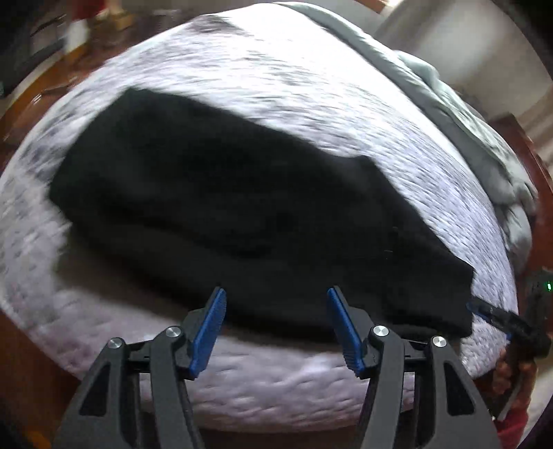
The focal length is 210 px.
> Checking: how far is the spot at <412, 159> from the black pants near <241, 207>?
15.6 inches.
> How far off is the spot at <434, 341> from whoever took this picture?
2.4 inches.
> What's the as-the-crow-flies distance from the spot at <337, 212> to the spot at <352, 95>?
14.4 inches.
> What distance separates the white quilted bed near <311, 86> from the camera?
12.7 inches.
